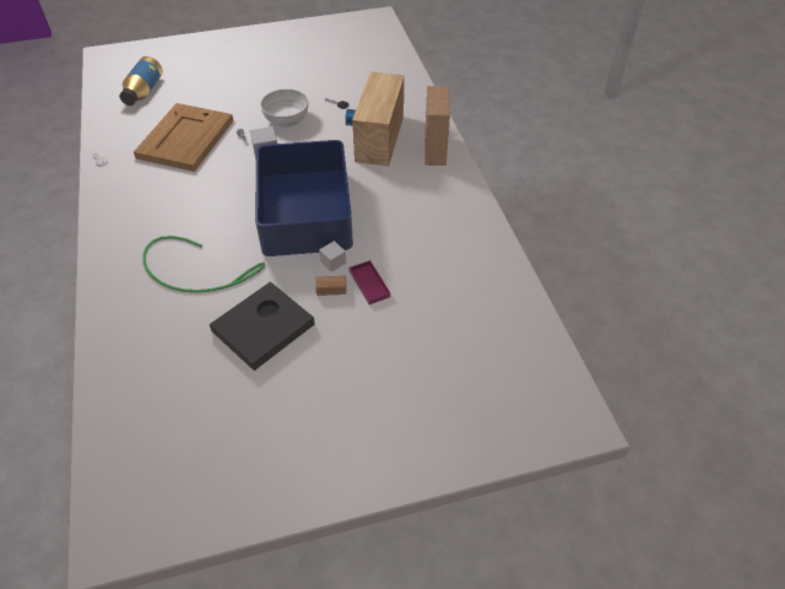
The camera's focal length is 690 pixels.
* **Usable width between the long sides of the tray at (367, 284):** 0.032 meters
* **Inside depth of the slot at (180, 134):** 0.004 meters
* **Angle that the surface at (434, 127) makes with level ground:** 90 deg
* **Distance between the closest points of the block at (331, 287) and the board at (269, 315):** 0.036 meters
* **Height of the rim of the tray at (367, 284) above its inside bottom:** 0.008 meters
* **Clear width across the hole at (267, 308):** 0.032 meters
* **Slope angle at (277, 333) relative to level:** 1 deg
